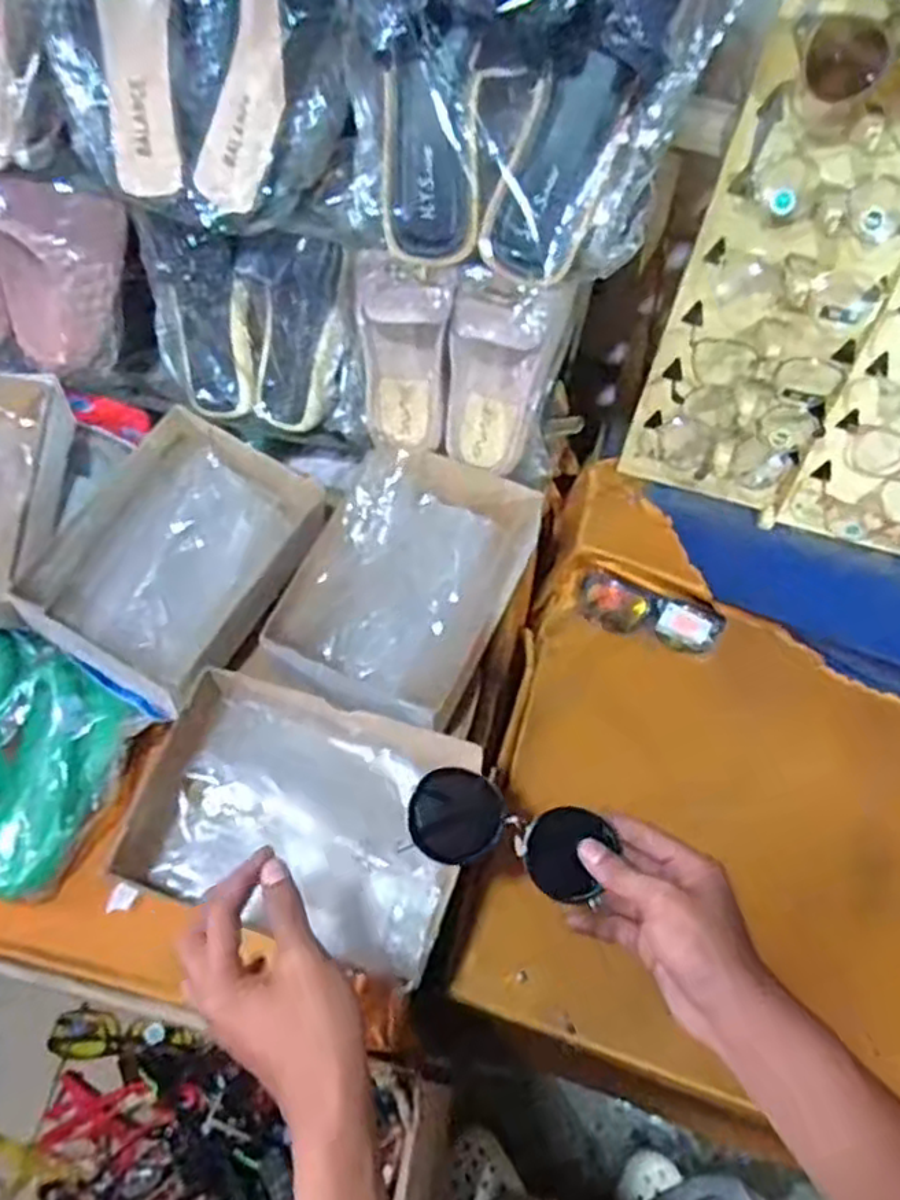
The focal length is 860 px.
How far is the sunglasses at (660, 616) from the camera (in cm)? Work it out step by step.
Edges: (578, 590), (719, 636)
Physical span ≈ 14.6 cm
Span in the image = sqrt((719 - 578)^2 + (636 - 590)^2) = 148 px
Depth = focal length * physical span / span in the image = 860 * 14.6 / 148 = 84.8 cm
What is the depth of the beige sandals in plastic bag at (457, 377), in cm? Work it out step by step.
Edges: (353, 290), (589, 290)
Physical span ≈ 20.5 cm
Span in the image = 589 - 353 = 236 px
Depth = focal length * physical span / span in the image = 860 * 20.5 / 236 = 74.7 cm
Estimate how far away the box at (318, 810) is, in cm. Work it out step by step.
Edges: (150, 767), (457, 879)
Physical span ≈ 24.4 cm
Span in the image = sqrt((457 - 150)^2 + (879 - 767)^2) = 327 px
Depth = focal length * physical span / span in the image = 860 * 24.4 / 327 = 64.2 cm
